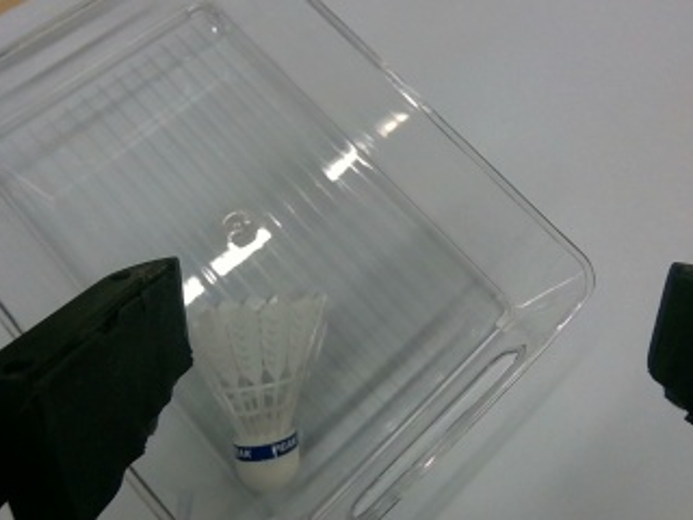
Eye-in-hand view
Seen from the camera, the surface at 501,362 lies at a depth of 0.230 m.
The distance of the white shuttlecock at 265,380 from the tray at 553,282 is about 0.154 m.
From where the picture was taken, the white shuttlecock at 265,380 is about 0.218 m away.
